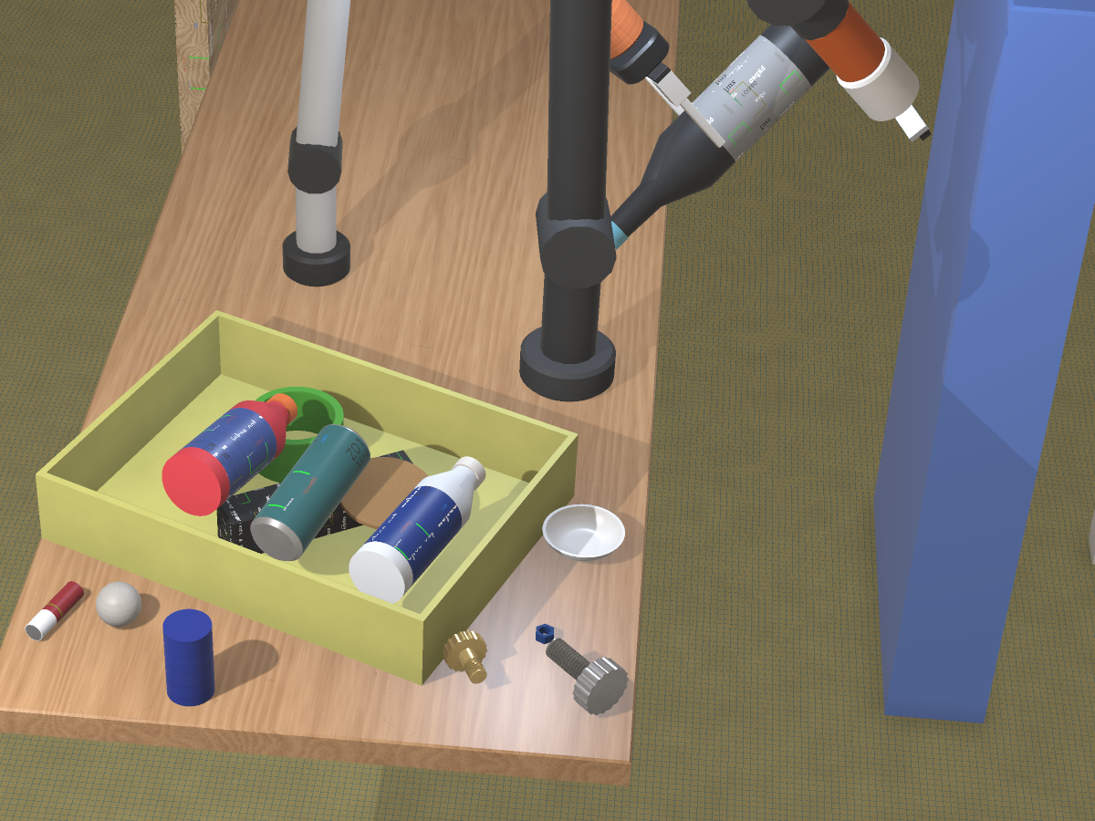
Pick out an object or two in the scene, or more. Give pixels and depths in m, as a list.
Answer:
- nut (544, 633): 2.208 m
- ball (119, 604): 2.164 m

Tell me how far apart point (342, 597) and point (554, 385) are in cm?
42.5

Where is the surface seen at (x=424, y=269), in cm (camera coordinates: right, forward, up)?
(-13.2, 266.0, 15.2)

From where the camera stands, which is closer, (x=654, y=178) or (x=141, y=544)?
(x=141, y=544)

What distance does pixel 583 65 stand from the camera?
227.0cm

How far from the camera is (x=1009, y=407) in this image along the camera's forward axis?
122.86 inches

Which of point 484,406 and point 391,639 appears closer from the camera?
point 391,639

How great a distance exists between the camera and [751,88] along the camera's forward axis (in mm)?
2532

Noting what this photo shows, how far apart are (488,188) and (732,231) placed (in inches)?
66.38

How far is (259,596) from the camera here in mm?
2183

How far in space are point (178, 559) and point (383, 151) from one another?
2.576 ft

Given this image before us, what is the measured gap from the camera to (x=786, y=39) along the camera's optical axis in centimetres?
253.2

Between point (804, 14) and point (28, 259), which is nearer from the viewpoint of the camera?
point (804, 14)

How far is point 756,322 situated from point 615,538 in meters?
1.950

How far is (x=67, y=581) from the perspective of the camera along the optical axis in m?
2.234

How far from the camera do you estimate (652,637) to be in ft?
11.701

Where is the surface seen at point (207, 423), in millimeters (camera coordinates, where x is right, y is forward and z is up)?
(-333, 2423, -13)

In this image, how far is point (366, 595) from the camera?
2.126m
